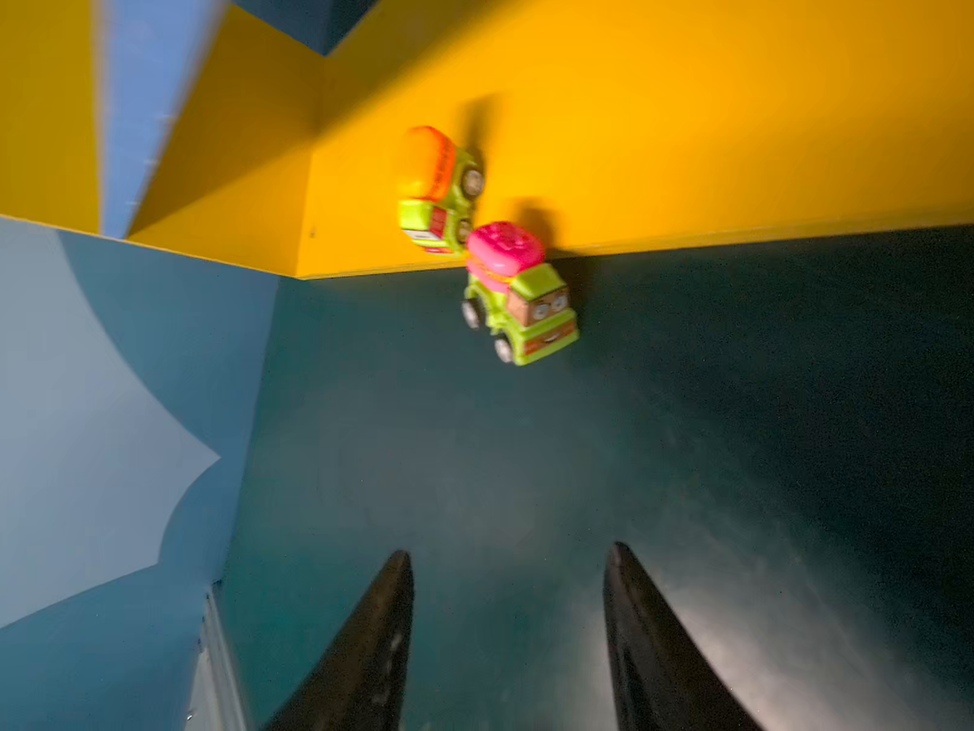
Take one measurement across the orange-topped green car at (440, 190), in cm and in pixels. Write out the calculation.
Actual size ≈ 3.9 cm
Edge pixels: (398, 190), (482, 190)
Size in pixels = 482 - 398 = 84 px
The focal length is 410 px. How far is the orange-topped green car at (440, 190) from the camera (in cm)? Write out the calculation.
Depth = focal length × actual size / size in pixels = 410 × 3.9 / 84 = 19.0 cm
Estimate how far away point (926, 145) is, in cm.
9.1
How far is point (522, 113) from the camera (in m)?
0.18
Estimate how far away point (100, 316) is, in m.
0.40
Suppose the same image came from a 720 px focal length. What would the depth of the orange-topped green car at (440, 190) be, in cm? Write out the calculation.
Depth = focal length × actual size / size in pixels = 720 × 3.9 / 84 = 33.4 cm
